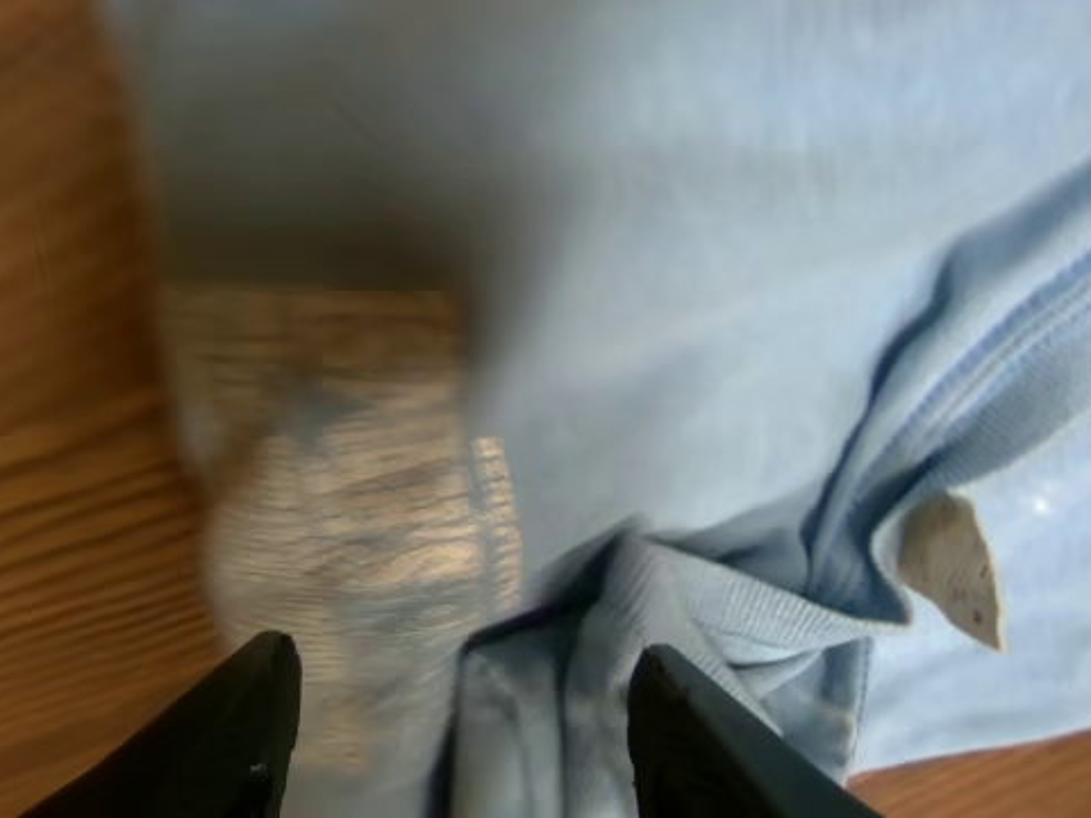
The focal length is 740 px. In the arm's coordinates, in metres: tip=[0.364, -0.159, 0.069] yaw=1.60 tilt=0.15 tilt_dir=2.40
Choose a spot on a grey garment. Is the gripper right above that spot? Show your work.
Grey garment: at (719, 189)
Spot straight below the gripper: (448, 556)
Offset right in the image ~ 0.042 m
Offset up in the image ~ 0.058 m
Image right, in the arm's axes = (cos(yaw), sin(yaw)) = (cos(1.60), sin(1.60)) = (-0.029, 1.000)
Image up, in the arm's axes = (-sin(yaw), cos(yaw)) = (-1.000, -0.029)
Move = offset right * image right + offset up * image up = 0.042 * (-0.029, 1.000) + 0.058 * (-1.000, -0.029) = (-0.059, 0.040) m
Target = tip + move = (0.364, -0.159) + (-0.059, 0.040) = (0.305, -0.119) m
Length of the move = sqrt((-0.059)**2 + 0.040**2) = 0.071 m
Lined up (within 0.02 m)? 0.071 >= 0.02, so no
